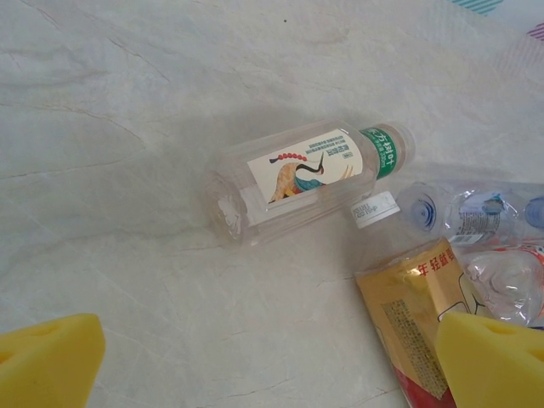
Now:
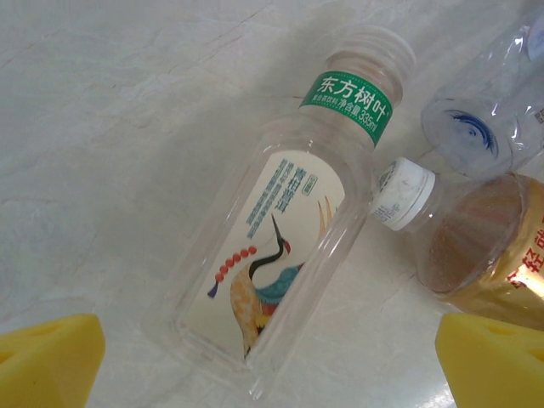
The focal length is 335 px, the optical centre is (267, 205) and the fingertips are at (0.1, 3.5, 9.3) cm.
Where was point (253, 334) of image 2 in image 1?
[280, 195]
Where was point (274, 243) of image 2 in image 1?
[317, 164]
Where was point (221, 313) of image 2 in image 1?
[270, 173]
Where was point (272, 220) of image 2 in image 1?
[321, 154]
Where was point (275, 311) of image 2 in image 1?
[299, 194]
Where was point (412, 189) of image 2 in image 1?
[388, 204]
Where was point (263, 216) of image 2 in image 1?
[318, 149]
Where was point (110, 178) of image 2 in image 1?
[209, 94]
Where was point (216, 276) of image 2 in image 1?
[279, 155]
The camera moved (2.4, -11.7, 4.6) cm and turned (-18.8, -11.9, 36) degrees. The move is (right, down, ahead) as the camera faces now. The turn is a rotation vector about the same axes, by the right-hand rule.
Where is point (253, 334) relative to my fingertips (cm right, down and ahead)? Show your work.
Match in image 1: (280, 195)
Lens distortion: small
Without the rotation = (280, 195) rotated by (18.8, 11.9, -36) degrees = (305, 56)
Shift in y = 56 - 334 = -278 px
Pixels from centre = 56 - 205 = -149 px
Depth = (focal length · move down - pixels from centre · move ahead) / shift = (335 · (-11.7) - (-149) · 4.6) / (-278) = (-3919.5 - (-685.4)) / (-278) = -3234.1 / (-278) = 11.6 cm
Right of the camera = (x - centre x) · depth / focal length = (253 - 267) · 11.6 / 335 = -0.5 cm
Down from the camera = (y - centre y) · depth / focal length = (334 - 205) · 11.6 / 335 = 4.5 cm
Offset = (right, down, depth) - fingertips = (-0.5, 4.5, 11.6) - (0.1, 3.5, 9.3) = (-0.6, 1.0, 2.3) cm
Would the fingertips close on that exact spot? no
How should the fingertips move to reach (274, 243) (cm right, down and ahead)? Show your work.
Match in image 1: (317, 164)
Lens distortion: small
Without the rotation = (317, 164) rotated by (18.8, 11.9, -36) degrees = (320, -4)
Shift in y = -4 - 243 = -247 px
Pixels from centre = -4 - 205 = -209 px
Depth = (focal length · move down - pixels from centre · move ahead) / shift = (335 · (-11.7) - (-209) · 4.6) / (-247) = (-3919.5 - (-961.4)) / (-247) = -2958.1 / (-247) = 12.0 cm
Right of the camera = (x - centre x) · depth / focal length = (274 - 267) · 12.0 / 335 = 0.3 cm
Down from the camera = (y - centre y) · depth / focal length = (243 - 205) · 12.0 / 335 = 1.4 cm
Offset = (right, down, depth) - fingertips = (0.3, 1.4, 12.0) - (0.1, 3.5, 9.3) = (0.2, -2.1, 2.7) cm
Would the fingertips close on that exact spot? no
